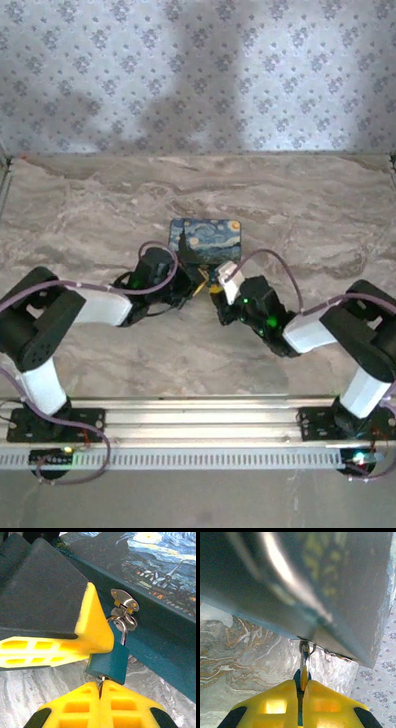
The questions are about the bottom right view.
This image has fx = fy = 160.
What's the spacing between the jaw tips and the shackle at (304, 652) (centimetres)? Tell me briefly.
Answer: That's about 2.3 cm.
